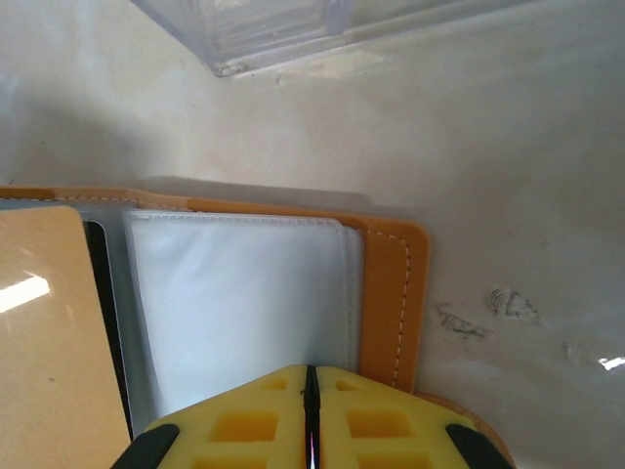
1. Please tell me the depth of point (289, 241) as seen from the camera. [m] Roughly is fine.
approx. 0.08 m
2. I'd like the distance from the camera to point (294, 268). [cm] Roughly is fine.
approx. 9 cm
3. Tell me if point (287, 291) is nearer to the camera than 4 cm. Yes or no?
no
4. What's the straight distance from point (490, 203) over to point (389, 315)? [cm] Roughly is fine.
approx. 3 cm
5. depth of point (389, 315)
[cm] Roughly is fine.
approx. 8 cm
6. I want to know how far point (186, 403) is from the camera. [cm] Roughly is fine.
approx. 11 cm
